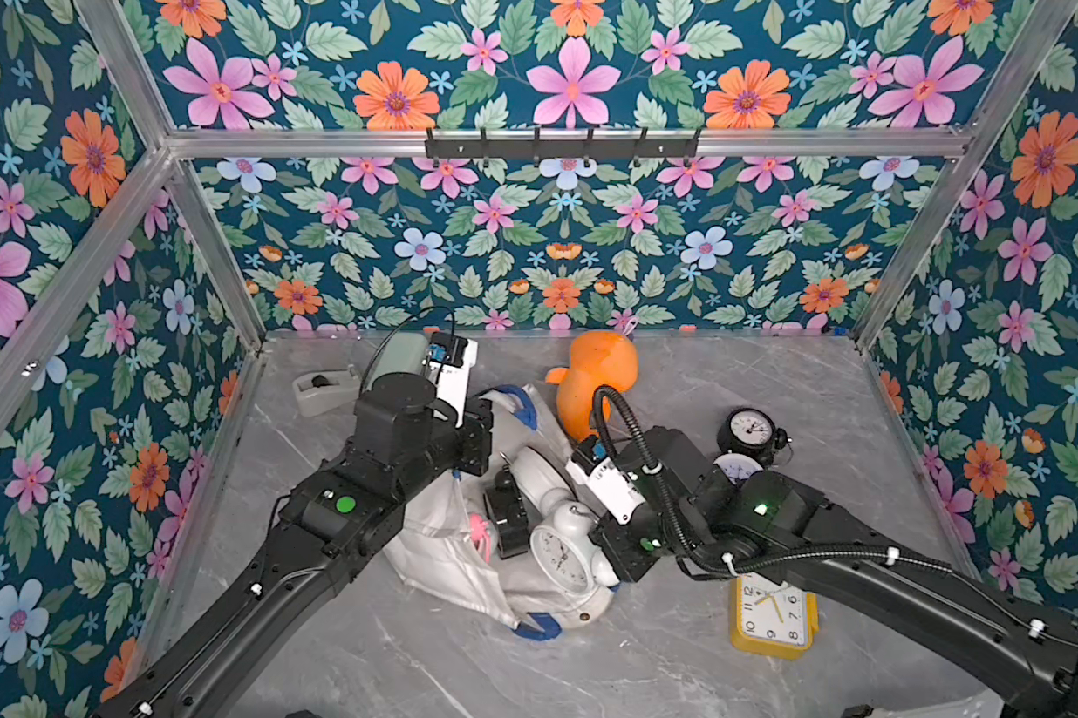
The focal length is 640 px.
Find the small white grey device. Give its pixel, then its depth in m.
(317, 396), 1.093 m
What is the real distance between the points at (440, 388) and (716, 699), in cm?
55.2
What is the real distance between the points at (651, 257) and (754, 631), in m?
0.635
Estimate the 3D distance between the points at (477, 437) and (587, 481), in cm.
12.8
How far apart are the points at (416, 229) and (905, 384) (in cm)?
91.3
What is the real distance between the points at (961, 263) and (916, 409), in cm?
26.4
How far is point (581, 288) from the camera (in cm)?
119.4
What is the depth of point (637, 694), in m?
0.831
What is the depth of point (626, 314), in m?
1.234
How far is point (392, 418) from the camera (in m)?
0.529
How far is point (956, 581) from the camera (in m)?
0.458
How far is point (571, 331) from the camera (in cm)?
125.5
